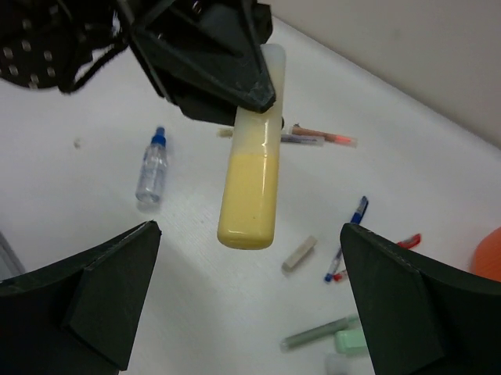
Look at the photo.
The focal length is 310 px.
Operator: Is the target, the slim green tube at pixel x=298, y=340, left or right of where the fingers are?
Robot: Right
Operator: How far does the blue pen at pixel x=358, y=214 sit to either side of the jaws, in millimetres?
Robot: Right 157 millimetres
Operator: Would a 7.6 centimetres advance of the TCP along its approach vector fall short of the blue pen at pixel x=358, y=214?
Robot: Yes
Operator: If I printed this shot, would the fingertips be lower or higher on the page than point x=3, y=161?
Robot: Lower
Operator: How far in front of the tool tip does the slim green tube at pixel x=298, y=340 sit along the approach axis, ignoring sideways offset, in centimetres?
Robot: 1.1 centimetres
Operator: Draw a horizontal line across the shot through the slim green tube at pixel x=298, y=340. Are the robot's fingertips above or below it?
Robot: Above
